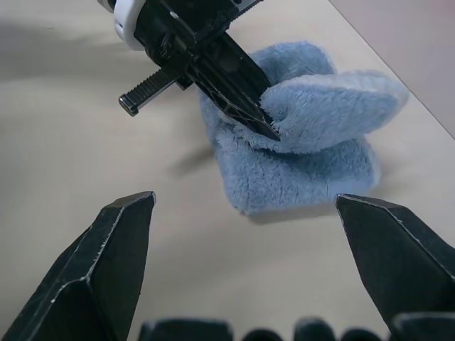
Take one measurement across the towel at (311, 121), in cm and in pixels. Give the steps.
True size ≈ 13.0 cm
Edge pixels: (209, 139), (404, 105)
Apparent size = √((404 − 209)² + (139 − 105)²) = 198 px
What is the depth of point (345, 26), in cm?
32.3
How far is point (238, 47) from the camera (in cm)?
16.5
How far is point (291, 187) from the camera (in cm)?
19.6
